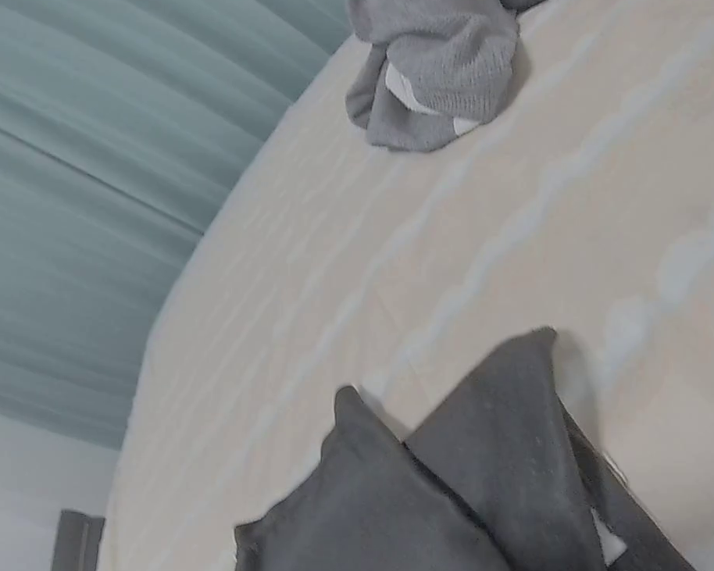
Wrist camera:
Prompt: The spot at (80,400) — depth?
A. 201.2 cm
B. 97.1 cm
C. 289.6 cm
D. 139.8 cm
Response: A

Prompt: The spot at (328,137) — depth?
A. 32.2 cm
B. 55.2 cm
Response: B

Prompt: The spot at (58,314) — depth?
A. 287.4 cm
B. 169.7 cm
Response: B

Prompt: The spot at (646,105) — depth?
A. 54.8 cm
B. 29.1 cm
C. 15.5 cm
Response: C

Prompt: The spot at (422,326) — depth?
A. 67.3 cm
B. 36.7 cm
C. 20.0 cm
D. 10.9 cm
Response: C

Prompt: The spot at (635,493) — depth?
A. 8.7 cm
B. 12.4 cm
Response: A

